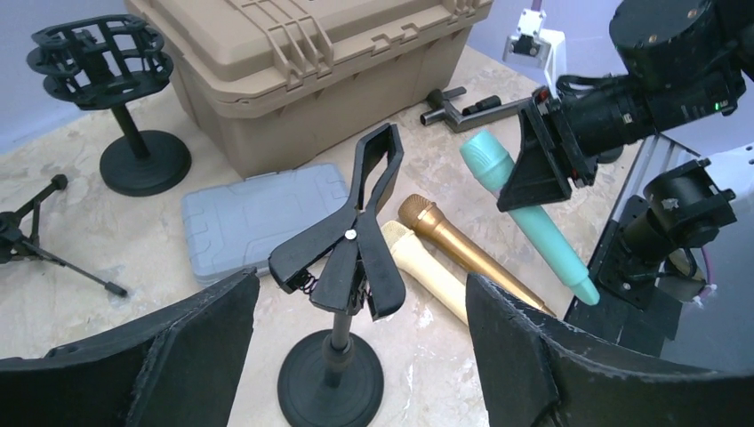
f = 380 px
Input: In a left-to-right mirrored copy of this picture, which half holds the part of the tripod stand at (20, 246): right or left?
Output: right
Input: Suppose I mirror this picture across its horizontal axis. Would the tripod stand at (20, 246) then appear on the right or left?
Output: left
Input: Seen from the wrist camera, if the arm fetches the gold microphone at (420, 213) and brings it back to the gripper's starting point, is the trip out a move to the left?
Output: no
